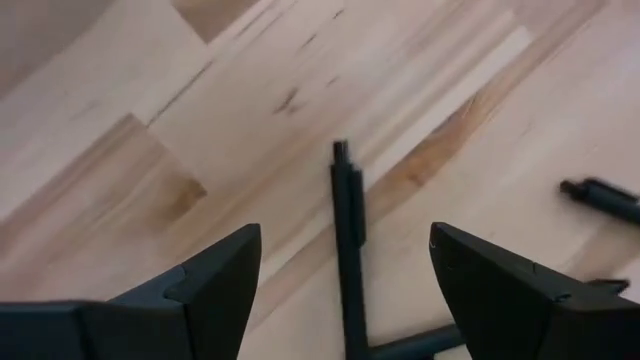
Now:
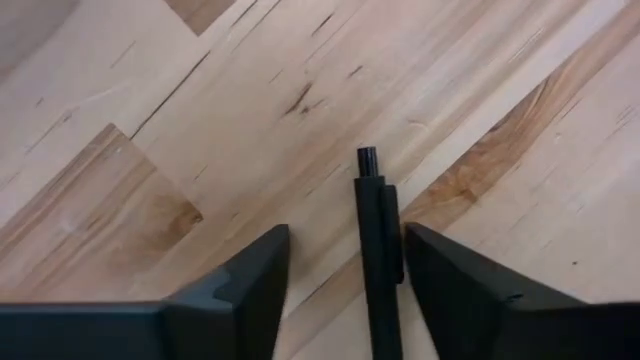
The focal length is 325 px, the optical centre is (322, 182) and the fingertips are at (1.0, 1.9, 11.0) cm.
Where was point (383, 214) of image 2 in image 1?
[352, 194]
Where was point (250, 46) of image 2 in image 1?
[249, 56]
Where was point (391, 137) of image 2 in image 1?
[360, 133]
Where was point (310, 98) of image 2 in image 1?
[296, 100]
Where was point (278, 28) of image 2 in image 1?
[272, 43]
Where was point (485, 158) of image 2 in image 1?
[429, 152]
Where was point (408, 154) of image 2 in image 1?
[373, 147]
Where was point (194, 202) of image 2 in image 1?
[200, 180]
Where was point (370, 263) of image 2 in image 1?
[341, 232]
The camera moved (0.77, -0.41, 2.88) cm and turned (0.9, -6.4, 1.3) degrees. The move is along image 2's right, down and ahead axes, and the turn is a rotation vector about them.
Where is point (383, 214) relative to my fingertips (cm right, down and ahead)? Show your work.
Match in image 1: (352, 194)
Lens distortion: small
With the camera's turn undone = (352, 194) rotated by (-0.9, 6.4, -1.3) degrees = (390, 198)
Shift in y = 198 - 214 = -16 px
Pixels from centre = 198 - 182 = 16 px
Depth = (focal length * move down - pixels from centre * move ahead) / shift = (325 * (-0.41) - 16 * 2.88) / (-16) = (-133.25 - 46.08) / (-16) = -179.33 / (-16) = 11.2 cm
Right of the camera = (x - centre x) * depth / focal length = (383 - 322) * 11.2 / 325 = 2.1 cm
Down from the camera = (y - centre y) * depth / focal length = (214 - 182) * 11.2 / 325 = 1.1 cm
From the fingertips = (right, down, depth) - fingertips = (2.1, 1.1, 11.2) - (1.0, 1.9, 11.0) = (1.1, -0.8, 0.2) cm
Between the fingers? maybe
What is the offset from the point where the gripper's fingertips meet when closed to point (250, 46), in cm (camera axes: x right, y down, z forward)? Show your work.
Match in image 1: (249, 56)
Lens distortion: small
With the camera's turn undone = (249, 56) rotated by (-0.9, 6.4, -1.3) degrees = (284, 65)
Shift in x = 284 - 250 = 34 px
Pixels from centre = 284 - 322 = -38 px
Depth = (focal length * move right - pixels from centre * move ahead) / shift = (325 * 0.77 - (-38) * 2.88) / 34 = (250.25 - (-109.44)) / 34 = 359.69 / 34 = 10.6 cm
Right of the camera = (x - centre x) * depth / focal length = (250 - 322) * 10.6 / 325 = -2.3 cm
Down from the camera = (y - centre y) * depth / focal length = (46 - 182) * 10.6 / 325 = -4.4 cm
From the fingertips = (right, down, depth) - fingertips = (-2.3, -4.4, 10.6) - (1.0, 1.9, 11.0) = (-3.3, -6.3, -0.4) cm
Between the fingers? no
